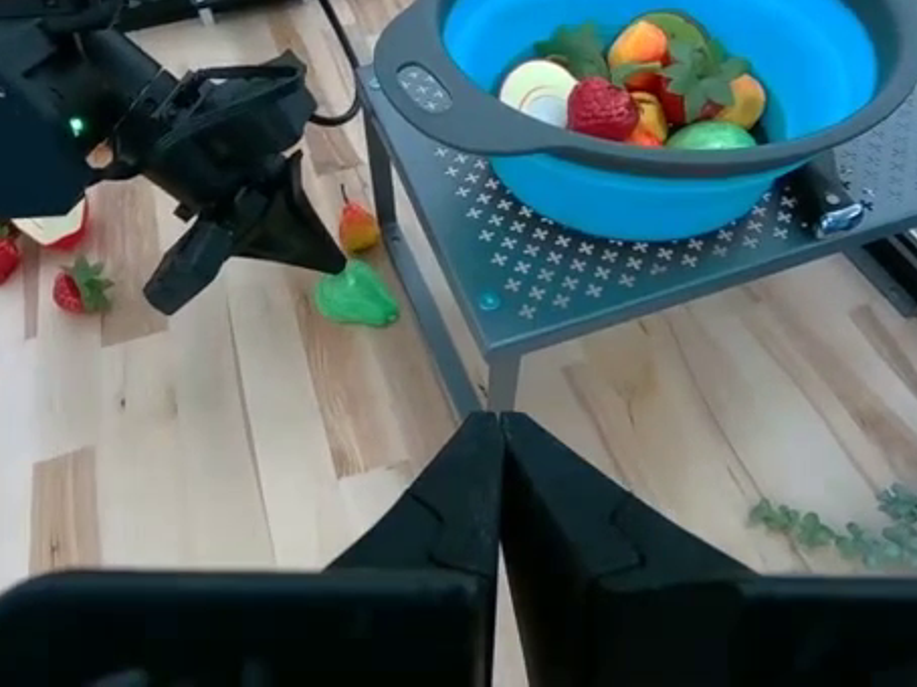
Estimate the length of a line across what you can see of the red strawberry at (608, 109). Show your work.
Actual size ≈ 3.2 cm
Edges: (568, 99), (638, 117)
Size in the image = sqrt((638 - 568)^2 + (117 - 99)^2) = 72 px
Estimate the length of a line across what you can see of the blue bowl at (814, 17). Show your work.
Actual size ≈ 18.3 cm
Edges: (390, 100), (901, 100)
Size in the image = 901 - 390 = 511 px
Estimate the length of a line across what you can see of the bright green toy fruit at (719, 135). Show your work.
Actual size ≈ 3.3 cm
Edges: (673, 135), (748, 135)
Size in the image = 748 - 673 = 75 px
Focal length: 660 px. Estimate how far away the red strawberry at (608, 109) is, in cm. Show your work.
Depth = focal length * actual size / size in the image = 660 * 3.2 / 72 = 29.3 cm
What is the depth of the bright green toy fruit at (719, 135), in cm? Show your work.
Depth = focal length * actual size / size in the image = 660 * 3.3 / 75 = 29.0 cm
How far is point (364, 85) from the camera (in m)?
0.38
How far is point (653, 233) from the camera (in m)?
0.28
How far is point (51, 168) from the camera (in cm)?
29.0
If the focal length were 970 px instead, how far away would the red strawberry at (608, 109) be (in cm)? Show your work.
Depth = focal length * actual size / size in the image = 970 * 3.2 / 72 = 43.1 cm
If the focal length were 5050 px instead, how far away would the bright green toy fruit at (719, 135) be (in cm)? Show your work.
Depth = focal length * actual size / size in the image = 5050 * 3.3 / 75 = 222.2 cm
